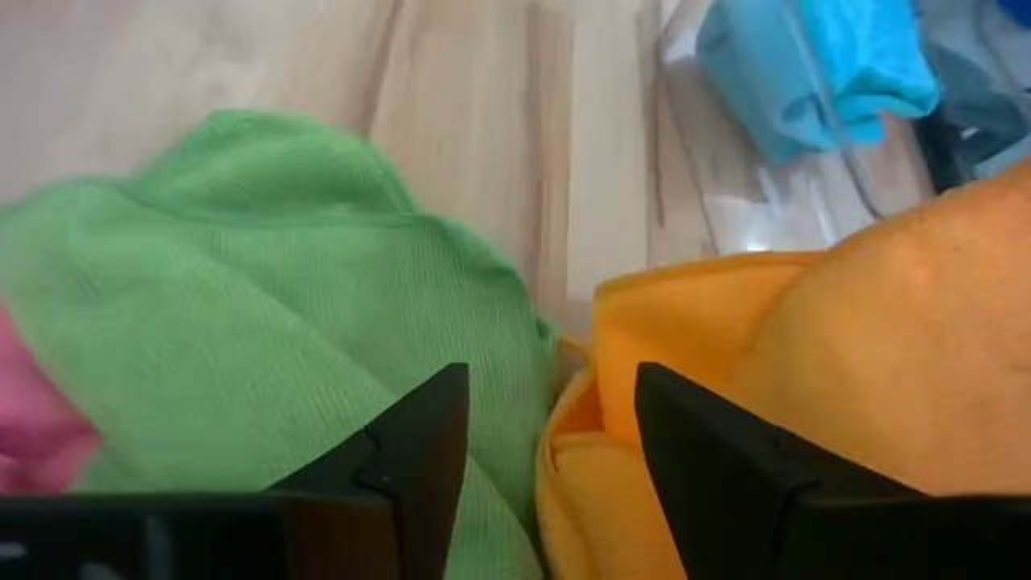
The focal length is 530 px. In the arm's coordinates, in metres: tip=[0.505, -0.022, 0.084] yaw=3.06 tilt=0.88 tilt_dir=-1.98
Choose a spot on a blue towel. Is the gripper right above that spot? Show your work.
Blue towel: pixel (861, 31)
Spot straight below the gripper: (450, 449)
Gap right in the picture ≈ 0.192 m
Gap up in the picture ≈ 0.214 m
Picture right, in the arm's axes = (cos(yaw), sin(yaw)) = (cos(3.06), sin(3.06)) = (-0.997, 0.082)
Picture up, in the arm's axes = (-sin(yaw), cos(yaw)) = (-0.082, -0.997)
Move = gap right · picture right + gap up · picture up = 0.192 · (-0.997, 0.082) + 0.214 · (-0.082, -0.997) = (-0.209, -0.198) m
Goal = tip + move = (0.505, -0.022) + (-0.209, -0.198) = (0.296, -0.220) m
Length of the move = √((-0.209)² + (-0.198)²) = 0.288 m
Lined up (within 0.02 m)? 0.288 ≥ 0.02, so no
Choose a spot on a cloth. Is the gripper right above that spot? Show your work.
Cloth: pixel (861, 339)
Spot straight below the gripper: (450, 449)
Gap right in the picture ≈ 0.060 m
Gap up in the picture ≈ 0.008 m
Picture right, in the arm's axes = (cos(yaw), sin(yaw)) = (cos(3.06), sin(3.06)) = (-0.997, 0.082)
Picture up, in the arm's axes = (-sin(yaw), cos(yaw)) = (-0.082, -0.997)
Move = gap right · picture right + gap up · picture up = 0.060 · (-0.997, 0.082) + 0.008 · (-0.082, -0.997) = (-0.060, -0.003) m
Goal = tip + move = (0.505, -0.022) + (-0.060, -0.003) = (0.445, -0.025) m
Length of the move = √((-0.060)² + (-0.003)²) = 0.060 m
Lined up (within 0.02 m)? 0.060 ≥ 0.02, so no
